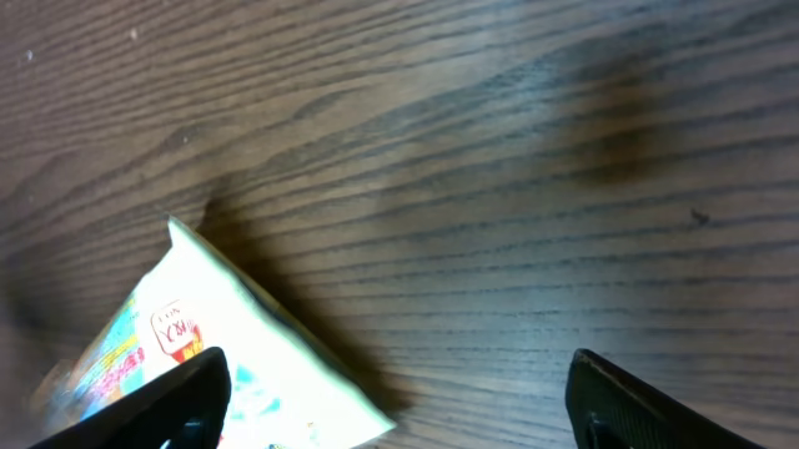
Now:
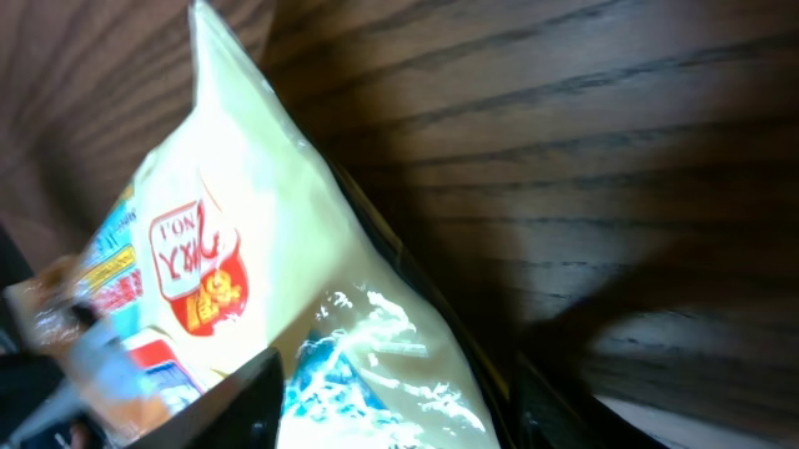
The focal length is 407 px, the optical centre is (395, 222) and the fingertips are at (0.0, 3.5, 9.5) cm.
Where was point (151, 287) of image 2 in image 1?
[154, 352]
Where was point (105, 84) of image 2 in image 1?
[95, 226]
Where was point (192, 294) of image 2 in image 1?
[187, 346]
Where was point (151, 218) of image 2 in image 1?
[151, 313]
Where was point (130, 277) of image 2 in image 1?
[134, 354]
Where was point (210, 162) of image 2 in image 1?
[187, 279]
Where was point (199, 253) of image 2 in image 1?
[185, 325]
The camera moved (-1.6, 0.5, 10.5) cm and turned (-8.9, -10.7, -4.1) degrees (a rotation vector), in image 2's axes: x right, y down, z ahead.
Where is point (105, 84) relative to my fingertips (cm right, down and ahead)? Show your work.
Same point in image 1: (95, 226)
Lens distortion: small
Corrected for the turn = (95, 226) rotated by (8.9, 10.7, 4.1) degrees = (199, 148)
Disparity in x = 199 - 105 = 94 px
Pixels from centre = 199 - 395 = -196 px
Depth = (focal length × move right - pixels from centre × move ahead) / disparity = (407 × (-1.6) - (-196) × 10.5) / 94 = (-651.2 - (-2058)) / 94 = 1406.8 / 94 = 15.0 cm
Right of the camera ≈ -10.9 cm
Down from the camera ≈ -5.2 cm
Offset = (right, down, depth) - fingertips = (-10.9, -5.2, 15.0) - (0.0, 3.5, 9.5) = (-10.9, -8.7, 5.5) cm
Between the fingers? no
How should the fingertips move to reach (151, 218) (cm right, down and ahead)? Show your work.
Same point in image 1: (151, 313)
Lens distortion: small
Corrected for the turn = (151, 313) rotated by (8.9, 10.7, 4.1) degrees = (245, 230)
Disparity in x = 245 - 151 = 94 px
Pixels from centre = 245 - 395 = -150 px
Depth = (focal length × move right - pixels from centre × move ahead) / disparity = (407 × (-1.6) - (-150) × 10.5) / 94 = (-651.2 - (-1575)) / 94 = 923.8 / 94 = 9.8 cm
Right of the camera = (x - centre x) × depth / focal length = (151 - 395) × 9.8 / 407 = -5.9 cm
Down from the camera = (y - centre y) × depth / focal length = (218 - 222) × 9.8 / 407 = -0.1 cm
Offset = (right, down, depth) - fingertips = (-5.9, -0.1, 9.8) - (0.0, 3.5, 9.5) = (-5.9, -3.6, 0.3) cm
Between the fingers? no
